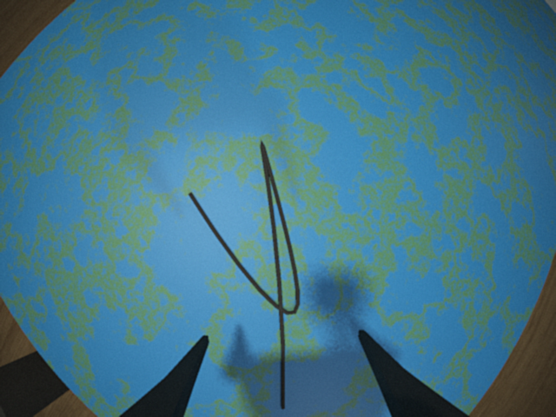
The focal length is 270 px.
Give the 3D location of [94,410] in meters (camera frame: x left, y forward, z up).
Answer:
(0.188, 0.181, -0.207)

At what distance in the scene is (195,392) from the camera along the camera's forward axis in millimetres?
196

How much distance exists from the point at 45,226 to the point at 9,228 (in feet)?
0.209

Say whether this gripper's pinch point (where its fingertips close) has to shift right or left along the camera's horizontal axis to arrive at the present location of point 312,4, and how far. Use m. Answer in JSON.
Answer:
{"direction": "right", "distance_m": 0.037}

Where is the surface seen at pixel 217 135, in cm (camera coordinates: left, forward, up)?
(5.2, 22.8, 6.3)

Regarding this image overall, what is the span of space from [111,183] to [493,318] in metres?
0.421

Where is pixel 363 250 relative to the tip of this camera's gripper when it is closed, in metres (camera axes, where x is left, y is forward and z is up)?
(-0.070, 0.086, 0.036)

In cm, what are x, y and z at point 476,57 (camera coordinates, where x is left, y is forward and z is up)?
(-28.1, 27.5, 21.4)

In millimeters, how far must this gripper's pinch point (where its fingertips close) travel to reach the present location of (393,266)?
133

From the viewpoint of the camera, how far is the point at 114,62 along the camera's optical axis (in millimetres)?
231

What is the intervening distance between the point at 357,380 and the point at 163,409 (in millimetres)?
192

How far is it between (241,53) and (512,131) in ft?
1.163

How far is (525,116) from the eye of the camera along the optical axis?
27.1 centimetres

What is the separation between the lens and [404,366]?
8.40 inches

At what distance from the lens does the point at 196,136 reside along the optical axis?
227 millimetres

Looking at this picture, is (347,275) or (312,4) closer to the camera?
(347,275)

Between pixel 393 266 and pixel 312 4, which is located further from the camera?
pixel 312 4

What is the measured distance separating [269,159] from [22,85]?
347 millimetres

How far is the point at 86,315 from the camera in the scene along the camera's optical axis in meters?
0.197

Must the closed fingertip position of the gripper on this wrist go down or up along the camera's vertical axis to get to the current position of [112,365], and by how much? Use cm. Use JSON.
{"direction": "down", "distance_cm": 7.3}

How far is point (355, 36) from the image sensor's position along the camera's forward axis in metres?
0.257

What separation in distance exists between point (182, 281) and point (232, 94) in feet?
0.558

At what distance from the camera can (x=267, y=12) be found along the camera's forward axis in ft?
0.828

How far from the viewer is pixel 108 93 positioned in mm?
226
